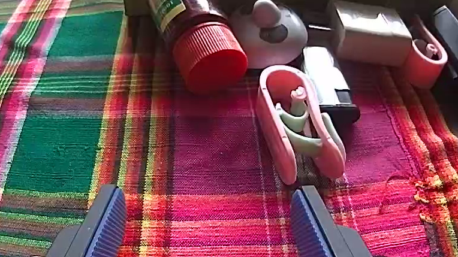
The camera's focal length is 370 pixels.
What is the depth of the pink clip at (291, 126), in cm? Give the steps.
True size: about 2.4 cm
Opposite edges: (265, 137), (325, 114)
Size in the image = sqrt((325 - 265)^2 + (137 - 114)^2) = 64 px
Depth = focal length * true size / size in the image = 370 * 2.4 / 64 = 13.9 cm
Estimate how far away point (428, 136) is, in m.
0.146
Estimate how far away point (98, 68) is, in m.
0.175
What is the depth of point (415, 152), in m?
0.140
